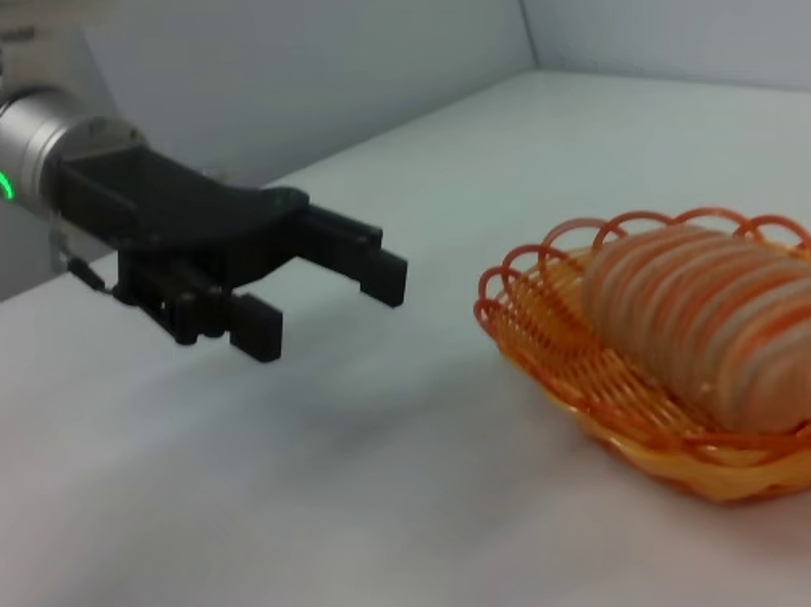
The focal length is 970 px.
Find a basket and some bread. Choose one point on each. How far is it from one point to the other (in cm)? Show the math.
Basket: pixel (533, 317), depth ≈ 42.9 cm
Bread: pixel (760, 339), depth ≈ 30.4 cm
Gap in the image plane ≈ 5.3 cm
Depth gap = 42.9 - 30.4 = 12.5 cm
Straight-line distance = √(gap in the image plane² + depth gap²) = √(5.3² + 12.5²) = 13.6 cm
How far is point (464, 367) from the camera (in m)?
0.461
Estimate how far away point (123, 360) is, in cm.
59.6
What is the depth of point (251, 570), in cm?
37.1
